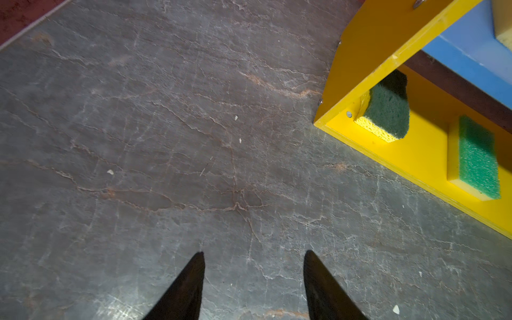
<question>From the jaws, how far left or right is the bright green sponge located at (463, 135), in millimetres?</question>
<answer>338 millimetres to the right</answer>
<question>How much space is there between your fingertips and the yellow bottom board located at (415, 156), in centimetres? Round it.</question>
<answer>31 centimetres</answer>
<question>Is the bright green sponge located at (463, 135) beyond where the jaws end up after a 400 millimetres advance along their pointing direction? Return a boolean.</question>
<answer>false</answer>
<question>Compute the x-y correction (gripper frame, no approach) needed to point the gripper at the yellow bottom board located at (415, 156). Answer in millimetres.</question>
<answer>250 millimetres to the right / 33 millimetres down</answer>
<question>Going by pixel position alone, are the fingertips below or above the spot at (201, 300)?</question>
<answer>above</answer>
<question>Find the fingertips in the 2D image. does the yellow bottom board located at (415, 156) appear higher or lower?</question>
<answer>higher</answer>
